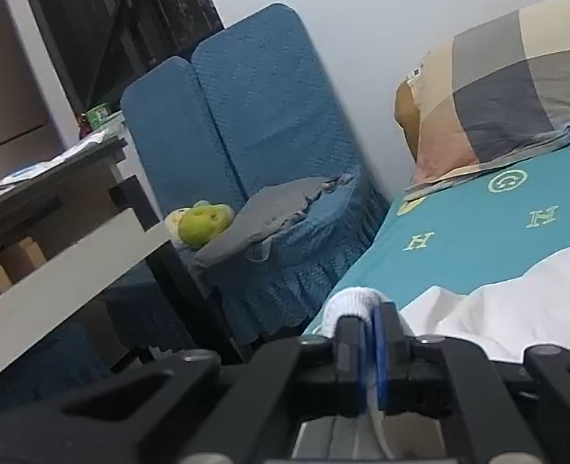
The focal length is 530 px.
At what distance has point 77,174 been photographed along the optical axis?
0.860m

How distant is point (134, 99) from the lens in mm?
1657

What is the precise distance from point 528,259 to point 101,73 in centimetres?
179.2

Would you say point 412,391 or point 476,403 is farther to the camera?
point 412,391

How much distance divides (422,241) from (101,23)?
1601 mm

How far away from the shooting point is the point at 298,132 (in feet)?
4.849

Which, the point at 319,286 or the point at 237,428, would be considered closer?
the point at 237,428

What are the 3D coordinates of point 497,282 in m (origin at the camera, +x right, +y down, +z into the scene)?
(0.255, 0.064, 0.604)

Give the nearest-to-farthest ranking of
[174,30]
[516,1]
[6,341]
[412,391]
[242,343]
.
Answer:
[412,391]
[6,341]
[516,1]
[242,343]
[174,30]

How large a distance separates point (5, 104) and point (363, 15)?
1461 mm

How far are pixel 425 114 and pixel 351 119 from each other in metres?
0.373

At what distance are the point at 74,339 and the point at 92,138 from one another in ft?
2.027

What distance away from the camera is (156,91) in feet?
5.235

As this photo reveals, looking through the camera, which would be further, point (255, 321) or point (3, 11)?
point (3, 11)

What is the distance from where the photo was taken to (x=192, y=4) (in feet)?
5.338

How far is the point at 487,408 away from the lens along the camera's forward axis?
0.070m

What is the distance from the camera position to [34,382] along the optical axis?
1.127 metres

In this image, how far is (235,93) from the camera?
1500 millimetres

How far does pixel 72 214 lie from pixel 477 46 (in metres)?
0.892

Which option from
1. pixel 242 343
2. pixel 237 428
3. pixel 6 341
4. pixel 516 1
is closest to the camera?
pixel 237 428

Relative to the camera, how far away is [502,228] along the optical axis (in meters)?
0.722

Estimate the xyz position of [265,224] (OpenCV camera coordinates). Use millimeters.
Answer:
(-44, -18, 1205)

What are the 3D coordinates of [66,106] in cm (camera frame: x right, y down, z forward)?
(-94.1, -50.7, 207.2)
